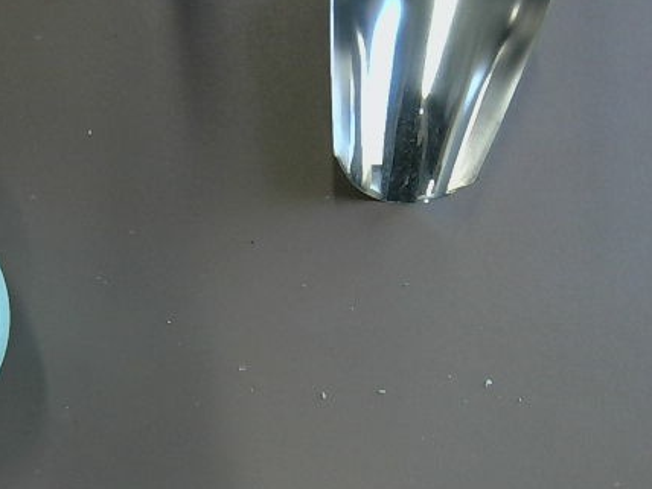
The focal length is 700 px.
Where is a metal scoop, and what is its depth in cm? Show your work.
Location: (427, 54)
Edge pixels: (332, 92), (512, 92)
Apparent span = 512 - 332 = 180 px
Actual span ≈ 8.2 cm
Distance from the camera = focal length · actual span / apparent span = 700 · 8.2 / 180 = 31.9 cm
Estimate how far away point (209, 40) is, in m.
0.348
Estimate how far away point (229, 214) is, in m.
0.351
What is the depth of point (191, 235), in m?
0.352
